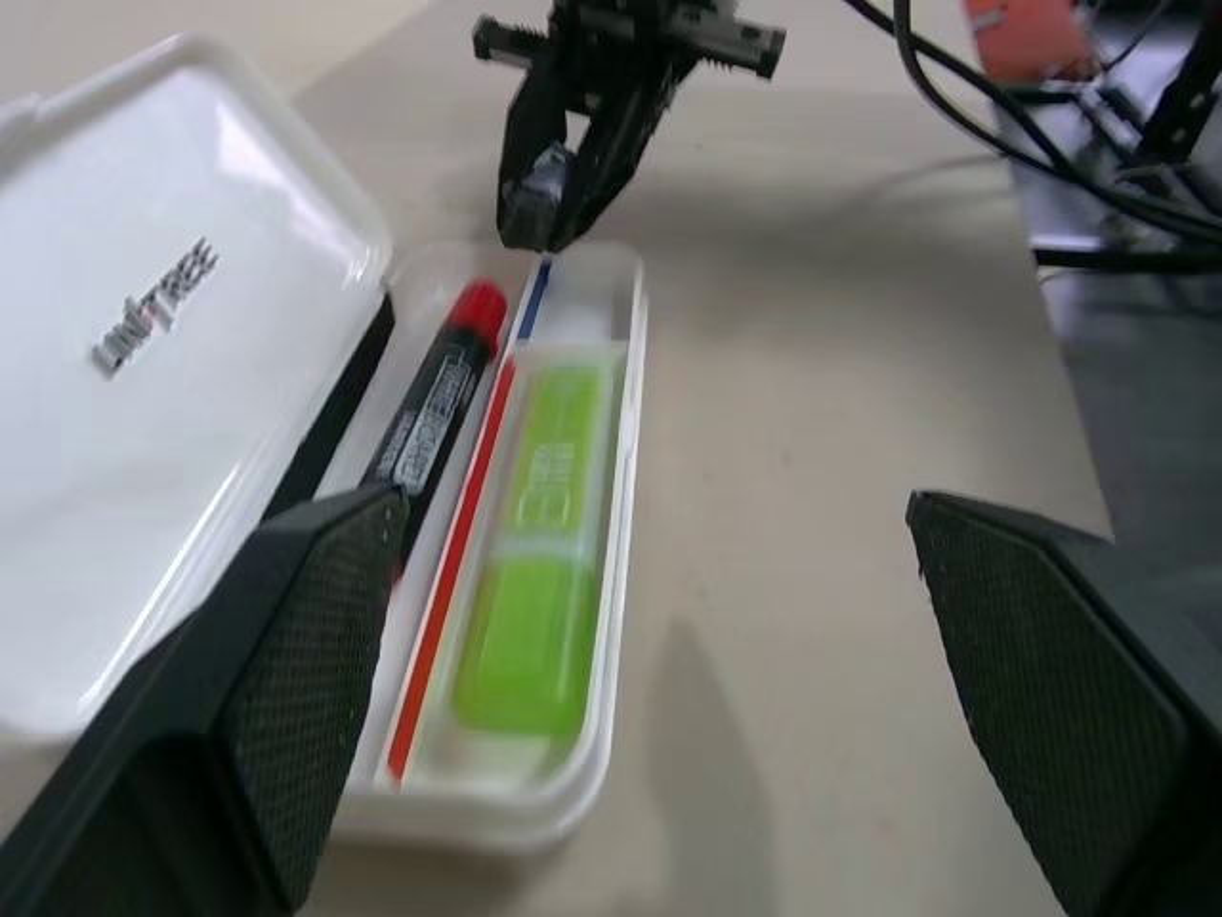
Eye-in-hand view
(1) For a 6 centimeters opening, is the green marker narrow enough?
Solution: Yes.
